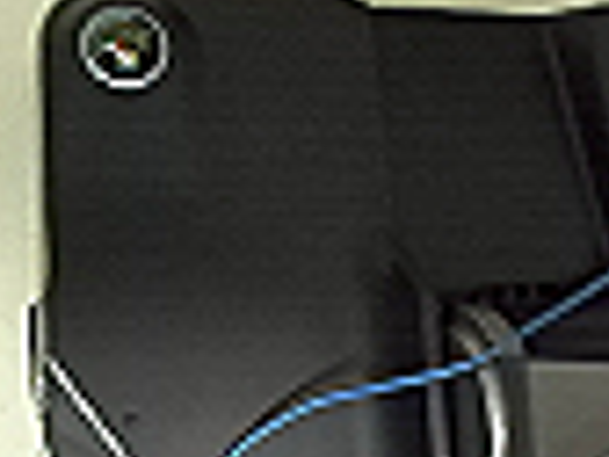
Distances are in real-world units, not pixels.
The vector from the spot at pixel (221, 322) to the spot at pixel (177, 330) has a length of 26 millimeters.
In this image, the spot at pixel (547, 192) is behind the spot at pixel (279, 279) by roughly 94 millimeters.
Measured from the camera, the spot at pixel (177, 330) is 407 millimeters away.
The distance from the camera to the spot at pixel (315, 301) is 419 millimeters.
